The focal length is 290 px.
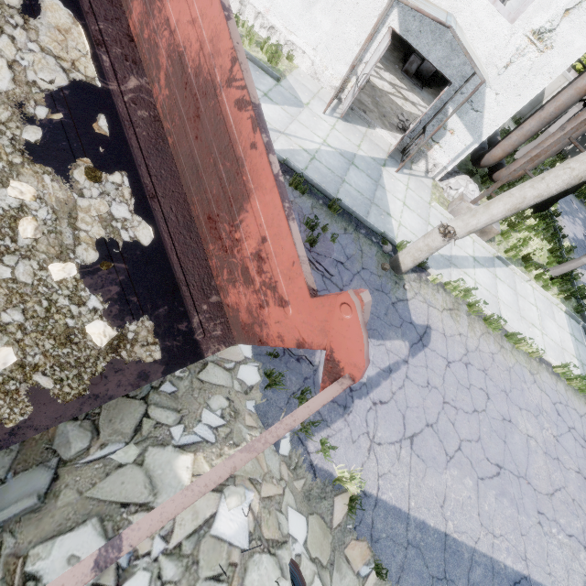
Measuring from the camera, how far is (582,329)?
434 inches

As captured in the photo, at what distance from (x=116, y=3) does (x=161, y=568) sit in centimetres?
494

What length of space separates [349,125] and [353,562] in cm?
1060

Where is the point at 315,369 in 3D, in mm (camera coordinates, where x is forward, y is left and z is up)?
(4969, -380, -1297)

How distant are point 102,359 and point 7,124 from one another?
1842mm

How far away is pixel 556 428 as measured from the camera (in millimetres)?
7438

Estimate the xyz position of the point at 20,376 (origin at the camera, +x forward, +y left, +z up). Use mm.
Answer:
(2016, 1874, -576)

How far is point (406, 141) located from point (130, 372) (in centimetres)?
1107

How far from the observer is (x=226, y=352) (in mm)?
4332

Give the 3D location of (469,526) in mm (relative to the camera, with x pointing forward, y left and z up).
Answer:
(5023, -3022, -3995)

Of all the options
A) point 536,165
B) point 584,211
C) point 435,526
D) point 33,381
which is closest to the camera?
point 33,381

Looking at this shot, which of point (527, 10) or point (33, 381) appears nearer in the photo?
point (33, 381)

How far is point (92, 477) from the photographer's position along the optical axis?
9.10 ft

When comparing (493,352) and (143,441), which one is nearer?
(143,441)

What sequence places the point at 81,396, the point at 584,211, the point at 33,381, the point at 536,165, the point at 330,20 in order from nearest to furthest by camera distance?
the point at 33,381, the point at 81,396, the point at 330,20, the point at 536,165, the point at 584,211

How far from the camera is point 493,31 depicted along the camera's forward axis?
7.58 meters

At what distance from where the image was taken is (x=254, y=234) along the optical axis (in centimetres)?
218

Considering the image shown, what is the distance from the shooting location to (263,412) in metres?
4.19

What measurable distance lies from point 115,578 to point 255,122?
11.7 ft

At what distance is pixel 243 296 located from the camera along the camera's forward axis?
102 inches

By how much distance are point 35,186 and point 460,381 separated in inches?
301

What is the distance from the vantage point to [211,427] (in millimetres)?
3430

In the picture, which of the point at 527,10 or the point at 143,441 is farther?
the point at 527,10
